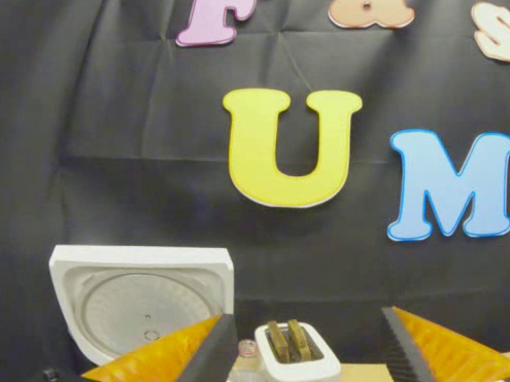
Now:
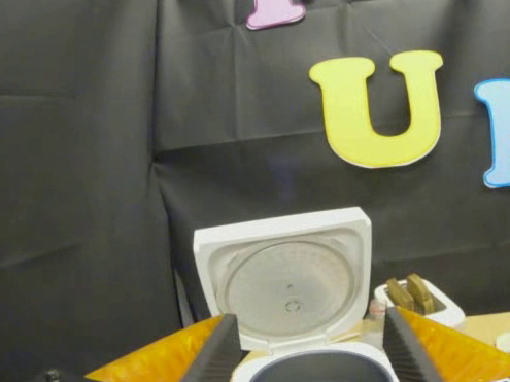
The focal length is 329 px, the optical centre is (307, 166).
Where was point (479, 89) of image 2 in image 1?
[397, 137]
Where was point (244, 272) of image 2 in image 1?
[100, 295]
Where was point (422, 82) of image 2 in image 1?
[337, 124]
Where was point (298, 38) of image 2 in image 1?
[221, 62]
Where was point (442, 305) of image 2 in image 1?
[320, 353]
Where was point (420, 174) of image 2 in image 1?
[320, 218]
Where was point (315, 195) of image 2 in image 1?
[215, 224]
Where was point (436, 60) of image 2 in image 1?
[355, 102]
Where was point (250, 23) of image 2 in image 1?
[180, 39]
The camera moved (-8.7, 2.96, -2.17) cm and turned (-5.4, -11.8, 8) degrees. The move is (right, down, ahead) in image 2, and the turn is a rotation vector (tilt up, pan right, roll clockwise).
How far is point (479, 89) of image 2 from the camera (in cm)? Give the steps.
Match in image 1: (397, 137)
Lens distortion: too large to triangulate
Estimated depth ≈ 76.5 cm
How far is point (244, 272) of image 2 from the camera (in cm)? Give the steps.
Match in image 1: (100, 295)
Lens distortion: too large to triangulate
Estimated depth ≈ 44.1 cm
